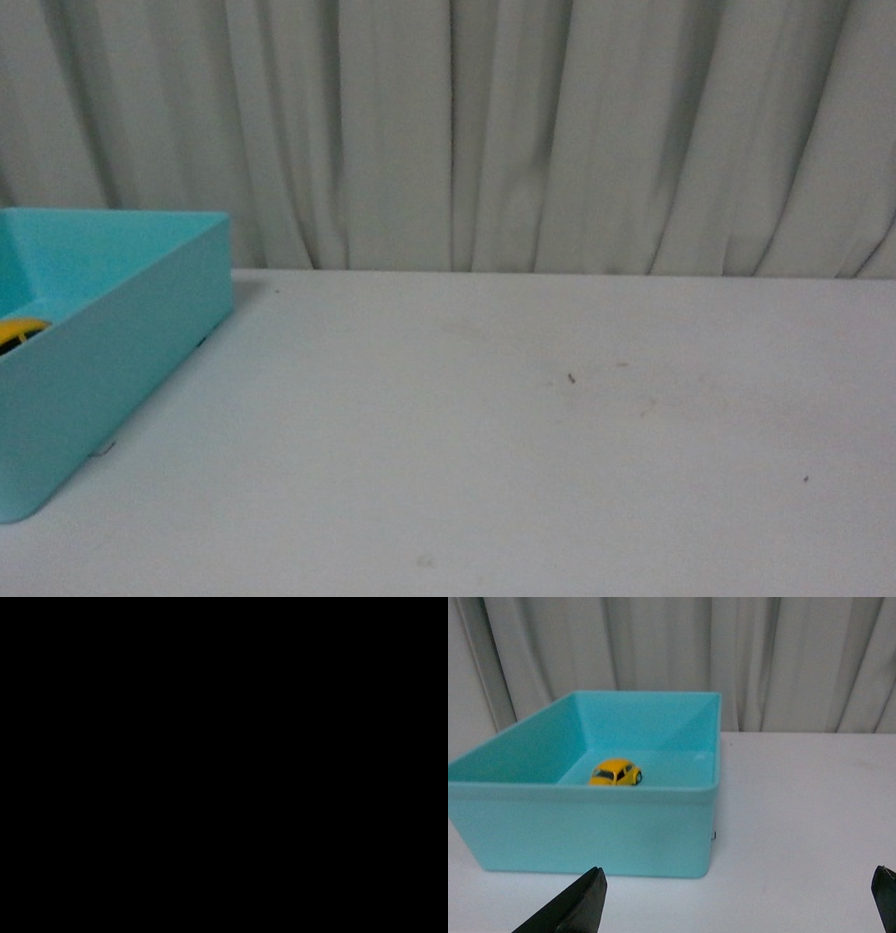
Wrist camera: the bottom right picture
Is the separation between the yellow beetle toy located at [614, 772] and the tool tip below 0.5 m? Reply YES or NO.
YES
